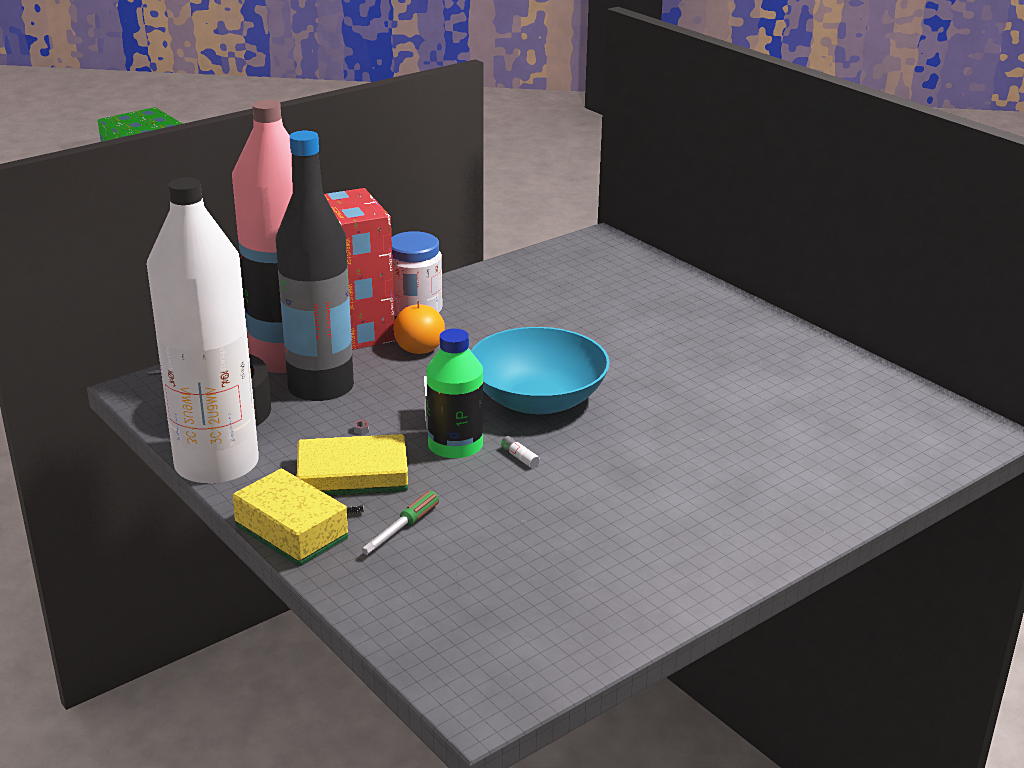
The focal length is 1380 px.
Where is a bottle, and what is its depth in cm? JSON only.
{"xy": [313, 283], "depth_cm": 148.8}
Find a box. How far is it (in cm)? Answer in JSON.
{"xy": [367, 266], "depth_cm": 162.1}
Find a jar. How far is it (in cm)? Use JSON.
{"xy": [416, 270], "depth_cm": 169.2}
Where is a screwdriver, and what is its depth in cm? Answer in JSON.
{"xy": [405, 519], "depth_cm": 134.6}
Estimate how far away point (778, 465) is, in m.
1.457
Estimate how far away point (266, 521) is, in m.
1.308
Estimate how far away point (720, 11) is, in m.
4.622
